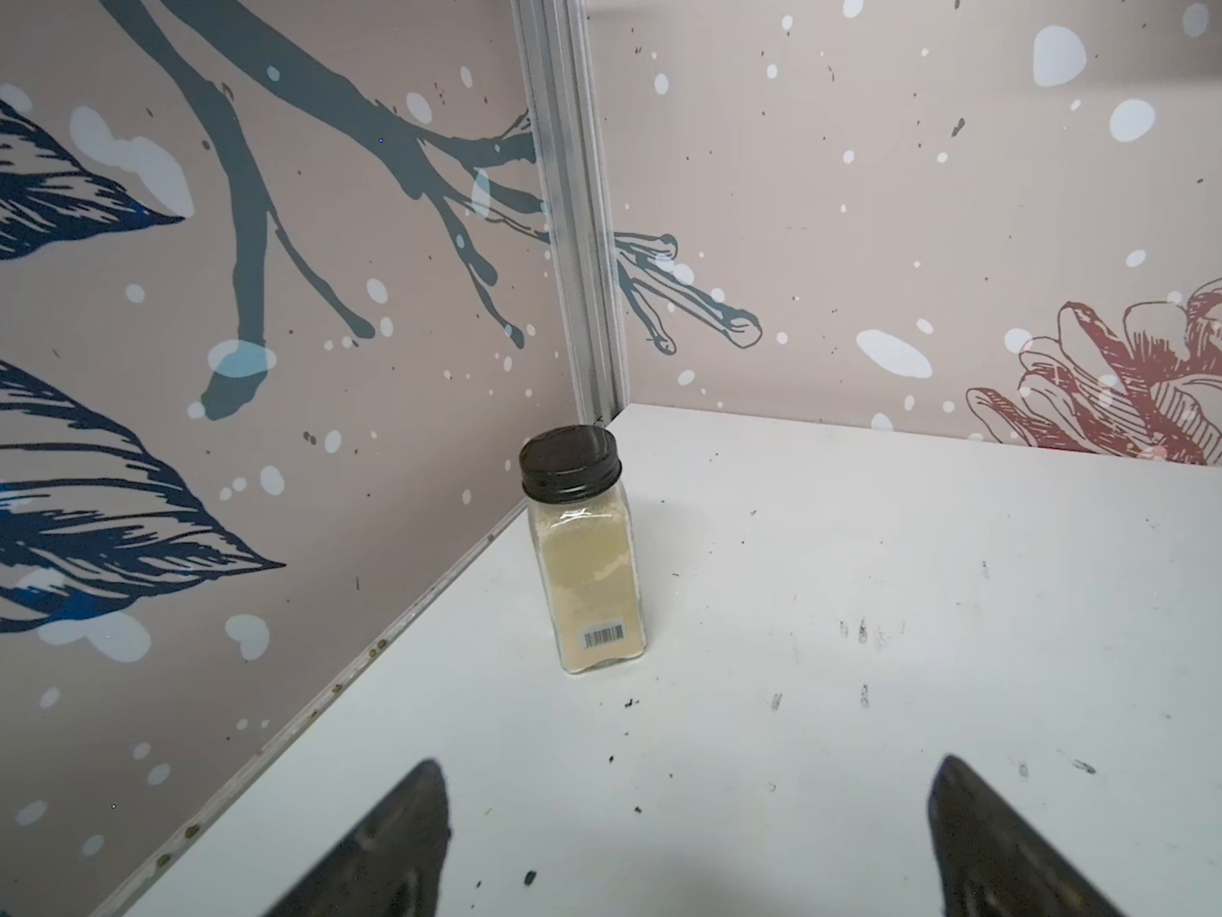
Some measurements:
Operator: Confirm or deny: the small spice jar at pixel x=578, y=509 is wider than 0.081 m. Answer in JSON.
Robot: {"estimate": false}
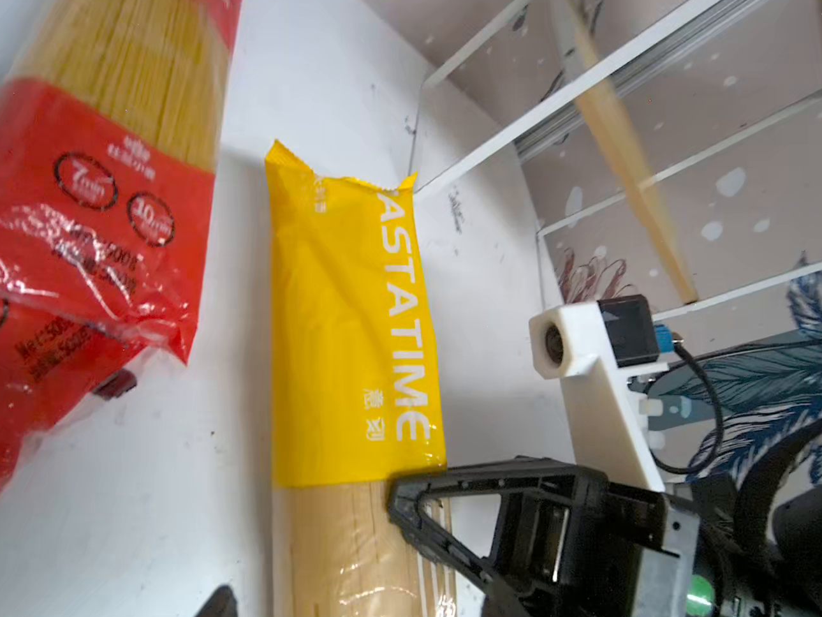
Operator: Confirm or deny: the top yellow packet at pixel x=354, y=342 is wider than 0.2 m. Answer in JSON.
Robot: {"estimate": false}
